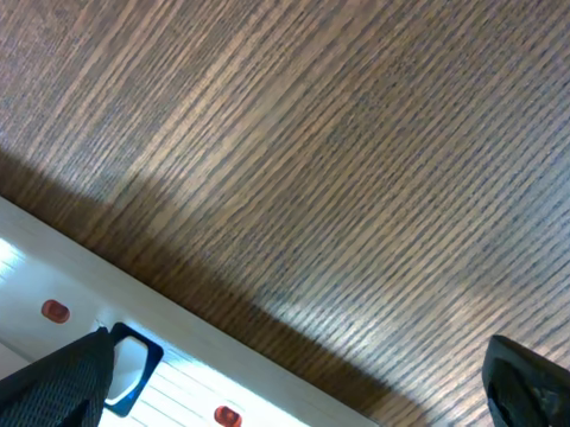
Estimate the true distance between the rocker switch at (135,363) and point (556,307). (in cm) roughly 11.5 centimetres
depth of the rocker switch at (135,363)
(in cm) roughly 10.4 centimetres
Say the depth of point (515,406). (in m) roughly 0.081 metres
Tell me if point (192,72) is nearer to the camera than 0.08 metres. no
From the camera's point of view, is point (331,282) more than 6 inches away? no
